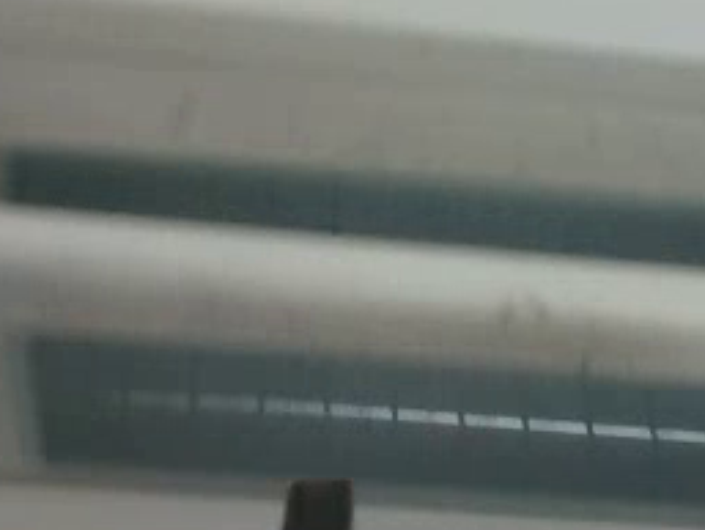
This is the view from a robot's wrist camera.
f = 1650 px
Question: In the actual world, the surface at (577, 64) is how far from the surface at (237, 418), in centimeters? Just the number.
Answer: 25.1

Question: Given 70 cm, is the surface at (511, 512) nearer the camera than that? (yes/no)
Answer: Yes.

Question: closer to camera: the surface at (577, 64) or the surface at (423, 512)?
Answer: surface at (577, 64)

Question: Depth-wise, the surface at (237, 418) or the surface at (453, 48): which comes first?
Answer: surface at (453, 48)

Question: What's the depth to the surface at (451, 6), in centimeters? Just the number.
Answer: 34.0

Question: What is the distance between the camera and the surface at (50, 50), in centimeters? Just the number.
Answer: 34.3

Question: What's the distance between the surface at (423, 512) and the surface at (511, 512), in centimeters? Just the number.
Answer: 3.0

